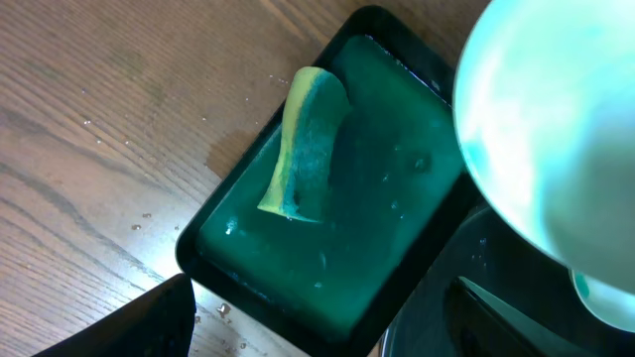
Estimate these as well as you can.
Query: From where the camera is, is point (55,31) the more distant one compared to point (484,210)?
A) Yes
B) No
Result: B)
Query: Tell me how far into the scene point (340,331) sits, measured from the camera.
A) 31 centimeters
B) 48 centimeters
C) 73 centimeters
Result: A)
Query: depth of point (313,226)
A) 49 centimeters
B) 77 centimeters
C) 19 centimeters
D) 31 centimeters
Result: D)
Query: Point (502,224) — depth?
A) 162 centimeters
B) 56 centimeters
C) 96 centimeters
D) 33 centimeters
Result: D)
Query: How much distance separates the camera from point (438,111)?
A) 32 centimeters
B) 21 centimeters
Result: A)
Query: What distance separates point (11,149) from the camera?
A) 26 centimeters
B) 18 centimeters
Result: A)
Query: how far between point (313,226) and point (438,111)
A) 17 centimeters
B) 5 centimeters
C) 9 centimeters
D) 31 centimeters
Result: A)
